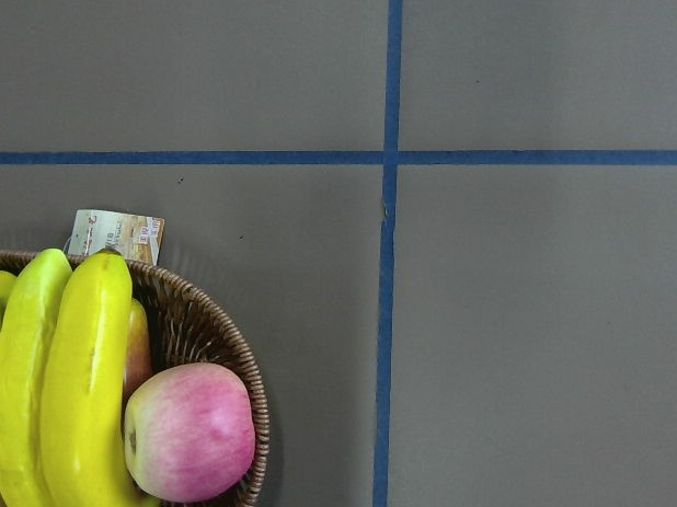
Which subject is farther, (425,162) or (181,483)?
(425,162)

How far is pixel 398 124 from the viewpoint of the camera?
366 mm

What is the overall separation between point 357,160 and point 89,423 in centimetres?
24.0

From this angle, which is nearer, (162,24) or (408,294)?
(408,294)

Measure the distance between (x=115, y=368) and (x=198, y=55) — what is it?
0.240 meters

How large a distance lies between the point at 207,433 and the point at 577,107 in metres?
0.320

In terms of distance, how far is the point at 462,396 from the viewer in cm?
35.4

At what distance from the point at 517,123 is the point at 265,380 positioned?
0.259 meters

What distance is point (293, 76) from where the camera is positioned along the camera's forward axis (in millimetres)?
379

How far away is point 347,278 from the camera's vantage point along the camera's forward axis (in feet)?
1.209

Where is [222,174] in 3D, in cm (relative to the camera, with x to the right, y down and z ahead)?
(-8.8, -6.0, 38.5)

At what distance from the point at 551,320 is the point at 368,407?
0.141m

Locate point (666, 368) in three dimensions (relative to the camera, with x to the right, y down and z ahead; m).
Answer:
(0.219, 0.077, 0.335)

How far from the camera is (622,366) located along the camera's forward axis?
1.113ft

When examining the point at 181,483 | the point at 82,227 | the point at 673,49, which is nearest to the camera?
the point at 181,483

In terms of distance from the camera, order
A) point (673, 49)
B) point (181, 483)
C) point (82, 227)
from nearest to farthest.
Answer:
point (181, 483) → point (673, 49) → point (82, 227)

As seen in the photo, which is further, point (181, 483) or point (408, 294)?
point (408, 294)

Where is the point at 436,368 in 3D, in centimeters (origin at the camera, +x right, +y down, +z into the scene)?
(6.9, 8.1, 35.7)

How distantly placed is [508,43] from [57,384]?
364 millimetres

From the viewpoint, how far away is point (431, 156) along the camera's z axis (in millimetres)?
362

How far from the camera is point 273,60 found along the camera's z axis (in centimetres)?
38.2

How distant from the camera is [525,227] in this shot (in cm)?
35.1

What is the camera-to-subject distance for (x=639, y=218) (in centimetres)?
34.0
